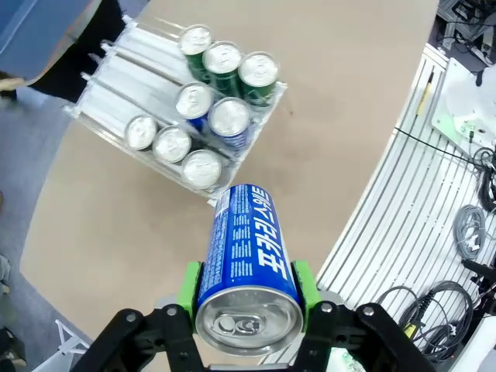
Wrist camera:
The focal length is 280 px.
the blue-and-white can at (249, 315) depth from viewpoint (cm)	11.1
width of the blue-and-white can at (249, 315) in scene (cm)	4.2
